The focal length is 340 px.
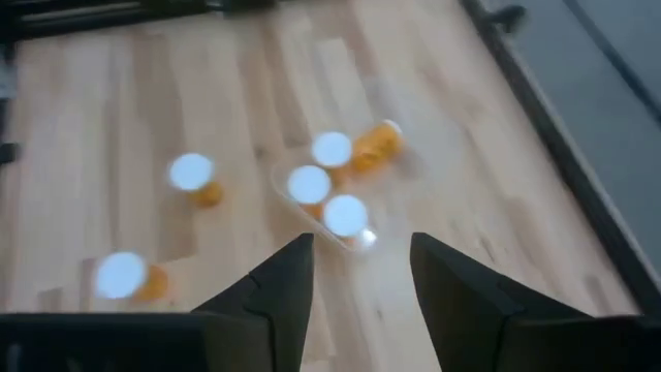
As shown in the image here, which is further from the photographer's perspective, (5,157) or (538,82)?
(538,82)

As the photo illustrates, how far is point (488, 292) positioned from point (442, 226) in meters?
0.376

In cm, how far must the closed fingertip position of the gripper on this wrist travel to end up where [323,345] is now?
29.9

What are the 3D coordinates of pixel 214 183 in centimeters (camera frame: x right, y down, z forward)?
(-14.3, -0.5, 40.7)

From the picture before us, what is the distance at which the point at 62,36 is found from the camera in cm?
52.3

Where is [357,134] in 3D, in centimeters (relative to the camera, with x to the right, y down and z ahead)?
(3.7, -7.4, 47.3)

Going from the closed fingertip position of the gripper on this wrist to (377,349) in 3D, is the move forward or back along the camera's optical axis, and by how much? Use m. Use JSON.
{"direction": "forward", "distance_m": 0.256}

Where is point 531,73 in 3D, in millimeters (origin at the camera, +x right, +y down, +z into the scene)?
(307, -175, 512)

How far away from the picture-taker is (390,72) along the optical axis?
0.518 m

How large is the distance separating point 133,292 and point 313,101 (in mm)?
328

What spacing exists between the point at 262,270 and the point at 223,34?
554 millimetres

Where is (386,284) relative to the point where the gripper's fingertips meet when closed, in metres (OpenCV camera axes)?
(0.054, 0.095, 0.284)

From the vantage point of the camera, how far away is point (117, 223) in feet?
1.344

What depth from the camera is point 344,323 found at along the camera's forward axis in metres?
0.375

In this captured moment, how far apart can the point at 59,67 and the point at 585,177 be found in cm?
76.6

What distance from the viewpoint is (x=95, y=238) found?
1.318 feet

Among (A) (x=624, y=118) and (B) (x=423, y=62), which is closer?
(B) (x=423, y=62)

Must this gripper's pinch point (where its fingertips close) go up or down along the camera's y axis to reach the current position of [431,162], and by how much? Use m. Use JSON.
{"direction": "up", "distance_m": 0.052}

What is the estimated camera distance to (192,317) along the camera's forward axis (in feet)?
0.115

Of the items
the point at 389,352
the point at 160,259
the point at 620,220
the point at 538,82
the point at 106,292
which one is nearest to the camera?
the point at 106,292

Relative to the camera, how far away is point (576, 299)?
0.394 meters

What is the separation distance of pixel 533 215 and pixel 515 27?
0.321 meters

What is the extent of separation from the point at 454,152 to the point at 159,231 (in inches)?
15.74

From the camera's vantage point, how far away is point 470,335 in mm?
69

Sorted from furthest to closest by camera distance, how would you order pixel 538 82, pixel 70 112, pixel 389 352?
pixel 538 82 → pixel 70 112 → pixel 389 352

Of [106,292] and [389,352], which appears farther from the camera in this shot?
[389,352]

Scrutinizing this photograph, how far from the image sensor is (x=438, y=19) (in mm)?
567
